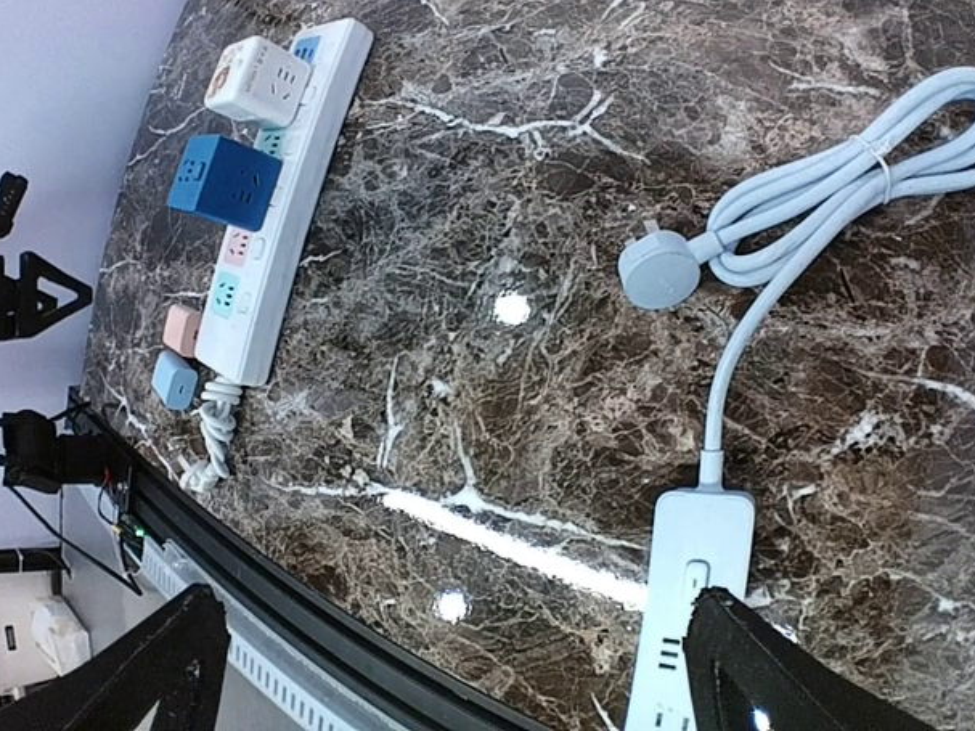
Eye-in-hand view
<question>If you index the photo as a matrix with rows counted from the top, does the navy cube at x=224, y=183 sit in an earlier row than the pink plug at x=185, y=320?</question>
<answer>yes</answer>
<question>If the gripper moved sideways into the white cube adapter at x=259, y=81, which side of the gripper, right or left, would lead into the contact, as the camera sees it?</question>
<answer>left</answer>
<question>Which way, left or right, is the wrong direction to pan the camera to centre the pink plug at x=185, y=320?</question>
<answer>right</answer>
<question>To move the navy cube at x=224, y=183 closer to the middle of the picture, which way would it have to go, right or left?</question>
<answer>right</answer>
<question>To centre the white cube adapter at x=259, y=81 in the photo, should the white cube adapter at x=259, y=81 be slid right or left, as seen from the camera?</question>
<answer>right</answer>
